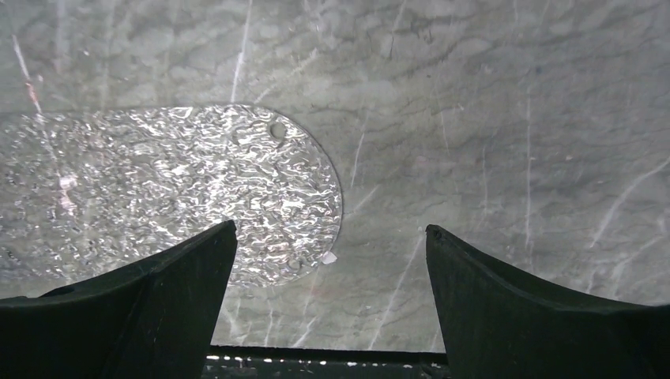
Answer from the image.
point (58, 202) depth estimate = 228 millimetres
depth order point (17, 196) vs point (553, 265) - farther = point (17, 196)
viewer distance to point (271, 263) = 221 millimetres
